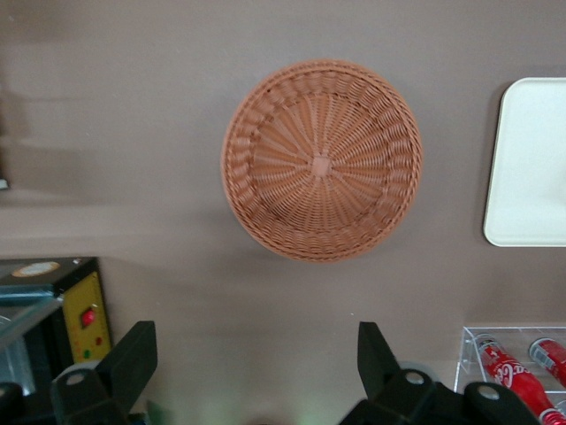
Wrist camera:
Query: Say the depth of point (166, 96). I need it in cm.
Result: 53.0cm
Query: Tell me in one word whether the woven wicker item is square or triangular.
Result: Round
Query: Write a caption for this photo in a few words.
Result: Tabletop with wicker basket and red bottles
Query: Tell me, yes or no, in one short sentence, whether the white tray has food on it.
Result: No, the white tray is empty.
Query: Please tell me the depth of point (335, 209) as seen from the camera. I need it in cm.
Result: 55.2cm
